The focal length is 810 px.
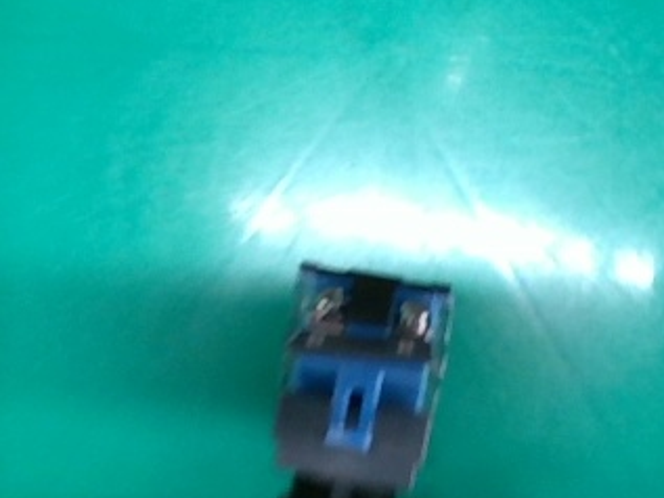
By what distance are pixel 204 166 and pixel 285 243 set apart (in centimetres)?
2.6

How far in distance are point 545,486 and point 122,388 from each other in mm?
101

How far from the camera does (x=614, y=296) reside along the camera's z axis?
18.2cm

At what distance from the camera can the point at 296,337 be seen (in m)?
0.16

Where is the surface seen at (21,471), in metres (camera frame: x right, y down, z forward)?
(-0.073, 0.053, 0.192)

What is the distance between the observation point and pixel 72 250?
194 millimetres

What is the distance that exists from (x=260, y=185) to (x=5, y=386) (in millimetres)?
77

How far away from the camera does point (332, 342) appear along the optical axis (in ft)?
0.51

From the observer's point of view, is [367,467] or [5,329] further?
[5,329]

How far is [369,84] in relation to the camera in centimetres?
18.9

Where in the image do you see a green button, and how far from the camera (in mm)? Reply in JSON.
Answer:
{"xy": [359, 463], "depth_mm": 151}

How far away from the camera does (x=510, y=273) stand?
0.606 feet

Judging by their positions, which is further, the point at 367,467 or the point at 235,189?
the point at 235,189

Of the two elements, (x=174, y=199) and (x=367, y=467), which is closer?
(x=367, y=467)

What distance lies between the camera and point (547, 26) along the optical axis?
0.609ft

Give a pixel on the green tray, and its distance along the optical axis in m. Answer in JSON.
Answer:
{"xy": [76, 109], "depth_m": 0.195}

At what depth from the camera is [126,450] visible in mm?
191

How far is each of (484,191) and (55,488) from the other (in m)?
0.12

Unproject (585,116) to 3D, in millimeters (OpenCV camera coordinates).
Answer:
(58, -30, 184)
